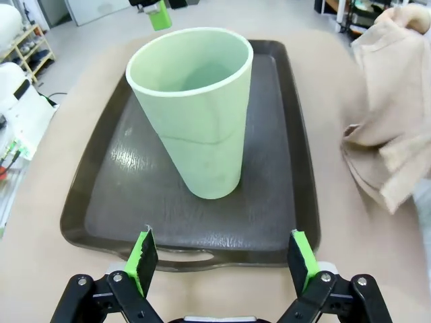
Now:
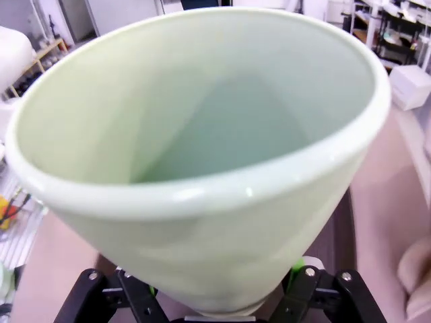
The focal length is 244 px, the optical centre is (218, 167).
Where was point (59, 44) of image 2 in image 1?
[35, 30]
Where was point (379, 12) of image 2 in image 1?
out of view
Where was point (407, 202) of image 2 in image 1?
[356, 110]
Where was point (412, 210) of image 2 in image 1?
[361, 116]
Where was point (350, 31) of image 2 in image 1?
[323, 1]
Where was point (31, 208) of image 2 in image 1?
[20, 166]
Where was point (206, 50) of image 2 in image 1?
out of view
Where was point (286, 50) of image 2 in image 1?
out of view
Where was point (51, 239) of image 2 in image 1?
[40, 169]
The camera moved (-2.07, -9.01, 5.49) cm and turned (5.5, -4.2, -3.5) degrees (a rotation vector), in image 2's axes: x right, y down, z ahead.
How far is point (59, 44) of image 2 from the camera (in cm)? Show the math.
Match in image 1: (35, 30)
Lens distortion: too large to triangulate
Depth by eye ≈ 242.6 cm
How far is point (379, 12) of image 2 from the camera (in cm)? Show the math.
Match in image 1: out of view, so can't triangulate
Depth by eye ≈ 161.2 cm
